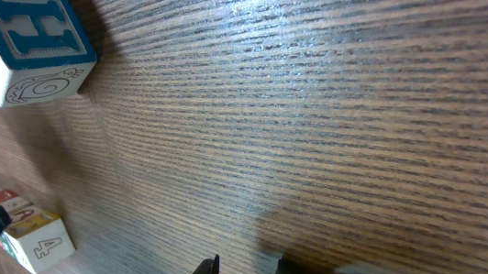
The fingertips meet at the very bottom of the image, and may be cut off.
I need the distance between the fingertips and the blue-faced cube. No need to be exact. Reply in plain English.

Close to 4 inches.

